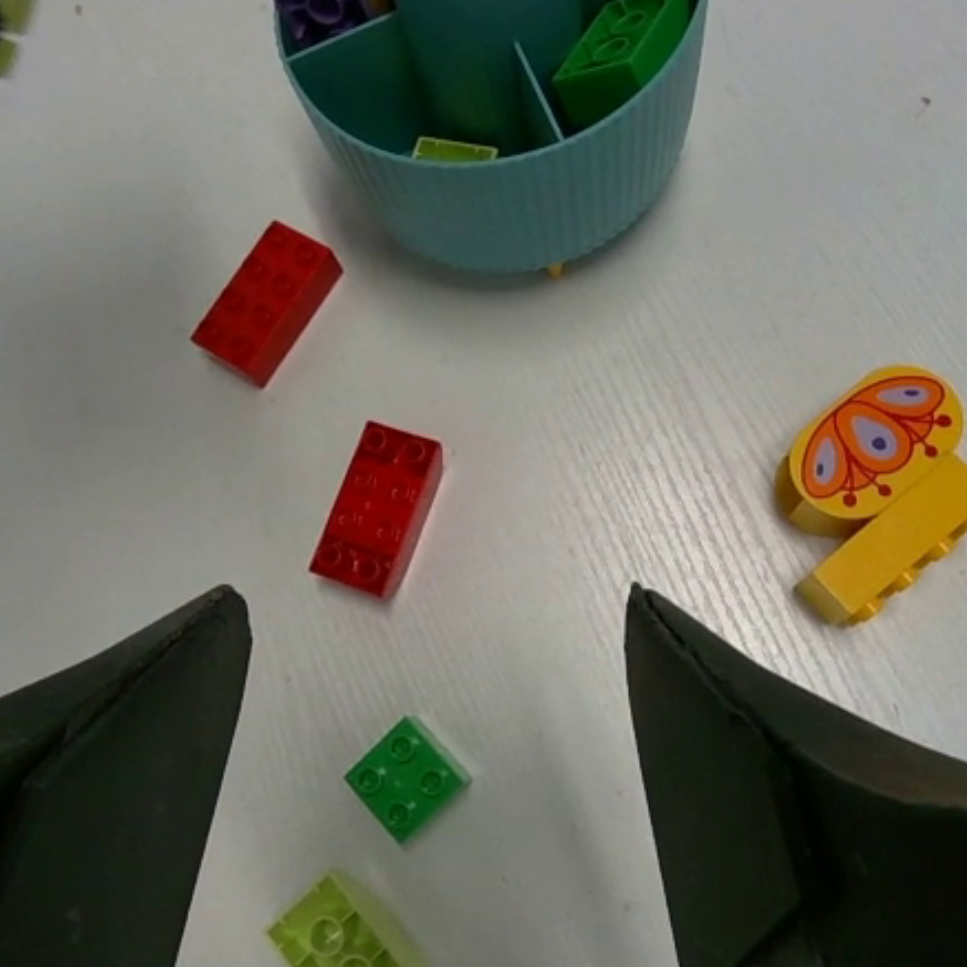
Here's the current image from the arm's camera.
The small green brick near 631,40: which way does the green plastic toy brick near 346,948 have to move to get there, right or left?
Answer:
Right
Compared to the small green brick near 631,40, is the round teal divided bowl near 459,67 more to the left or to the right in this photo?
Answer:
Left
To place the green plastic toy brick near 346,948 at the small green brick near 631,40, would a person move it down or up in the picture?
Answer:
Up
